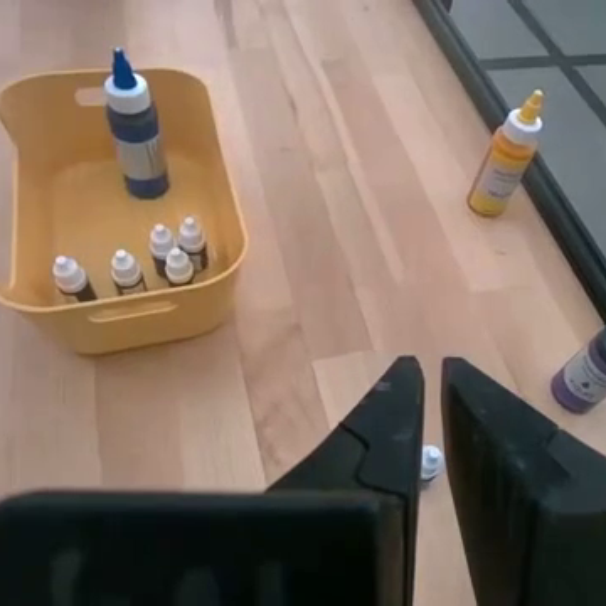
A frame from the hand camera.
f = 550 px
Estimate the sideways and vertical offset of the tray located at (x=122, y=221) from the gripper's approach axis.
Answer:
Shift 7.9in to the left and 1.3in down.
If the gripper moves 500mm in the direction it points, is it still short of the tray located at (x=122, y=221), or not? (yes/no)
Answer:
no
